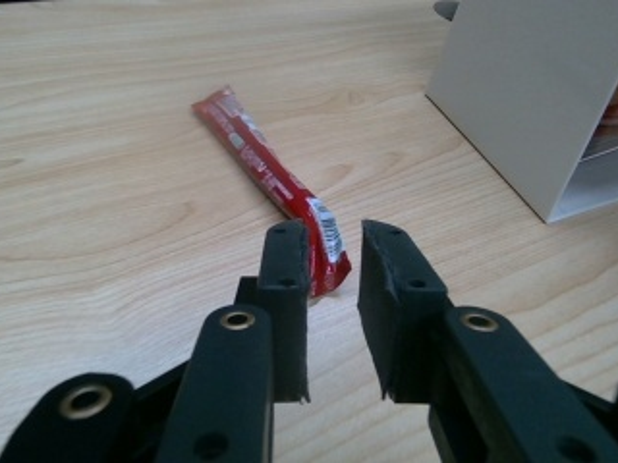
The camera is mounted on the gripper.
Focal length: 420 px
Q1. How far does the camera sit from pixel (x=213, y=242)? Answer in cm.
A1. The camera is 20 centimetres from pixel (x=213, y=242).

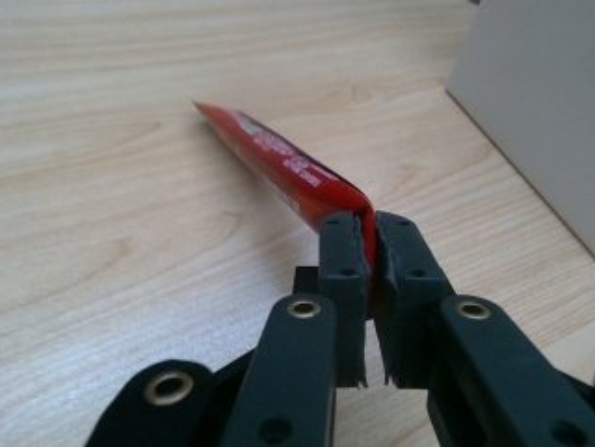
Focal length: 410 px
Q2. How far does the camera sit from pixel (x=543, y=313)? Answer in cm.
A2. The camera is 15 centimetres from pixel (x=543, y=313).

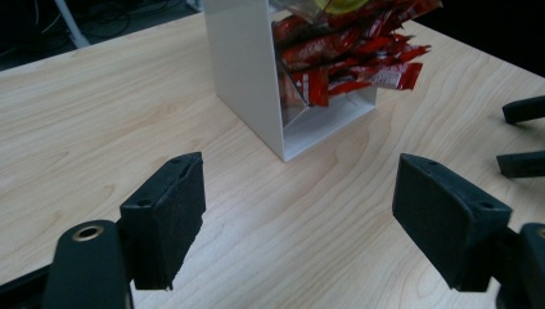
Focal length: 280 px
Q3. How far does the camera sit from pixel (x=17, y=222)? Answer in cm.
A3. The camera is 22 centimetres from pixel (x=17, y=222).

